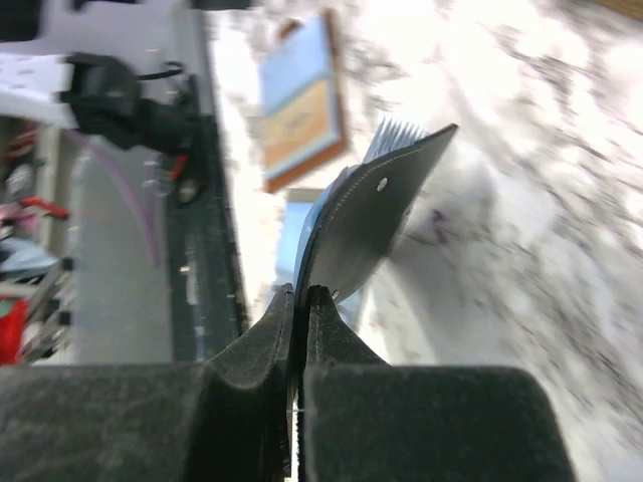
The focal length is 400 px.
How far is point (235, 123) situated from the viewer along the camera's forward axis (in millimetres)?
466

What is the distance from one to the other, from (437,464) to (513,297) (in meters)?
0.215

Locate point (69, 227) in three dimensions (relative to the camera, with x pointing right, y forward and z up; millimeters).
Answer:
(-580, 886, 37)

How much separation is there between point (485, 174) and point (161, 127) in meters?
0.397

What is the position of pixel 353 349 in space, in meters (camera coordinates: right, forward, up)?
(0.006, 0.086, -0.023)

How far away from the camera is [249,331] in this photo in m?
0.099

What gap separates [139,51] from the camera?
0.711 metres

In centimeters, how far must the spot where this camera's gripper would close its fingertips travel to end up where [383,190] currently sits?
6.4

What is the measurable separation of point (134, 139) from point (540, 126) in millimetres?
432

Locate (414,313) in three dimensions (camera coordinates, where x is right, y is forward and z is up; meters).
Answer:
(0.059, 0.261, -0.046)

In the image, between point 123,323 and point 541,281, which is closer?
point 541,281

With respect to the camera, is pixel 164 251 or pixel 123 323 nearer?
pixel 164 251

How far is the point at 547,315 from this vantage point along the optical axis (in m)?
0.207

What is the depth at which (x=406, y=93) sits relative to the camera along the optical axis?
29.8 centimetres

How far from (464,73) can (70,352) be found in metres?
0.801

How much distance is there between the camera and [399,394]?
32 mm

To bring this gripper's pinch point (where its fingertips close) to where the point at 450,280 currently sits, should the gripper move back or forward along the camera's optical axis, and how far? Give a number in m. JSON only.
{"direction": "forward", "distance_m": 0.099}

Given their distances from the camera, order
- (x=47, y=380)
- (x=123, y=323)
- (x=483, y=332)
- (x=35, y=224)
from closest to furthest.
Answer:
(x=47, y=380) < (x=483, y=332) < (x=123, y=323) < (x=35, y=224)

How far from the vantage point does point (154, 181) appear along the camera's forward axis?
0.591 metres

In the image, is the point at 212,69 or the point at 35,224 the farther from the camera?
the point at 35,224

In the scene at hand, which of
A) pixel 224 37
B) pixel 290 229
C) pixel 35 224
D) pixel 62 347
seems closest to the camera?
pixel 290 229

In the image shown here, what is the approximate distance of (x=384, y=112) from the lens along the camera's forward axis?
30.9 centimetres

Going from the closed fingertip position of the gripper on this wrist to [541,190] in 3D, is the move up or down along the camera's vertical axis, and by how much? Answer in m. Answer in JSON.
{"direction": "up", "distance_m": 0.050}

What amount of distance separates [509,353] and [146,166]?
59.3cm

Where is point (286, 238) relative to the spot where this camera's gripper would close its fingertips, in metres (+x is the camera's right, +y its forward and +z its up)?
(-0.027, 0.197, 0.024)

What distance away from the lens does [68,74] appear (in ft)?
1.344

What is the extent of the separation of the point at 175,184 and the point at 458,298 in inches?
16.70
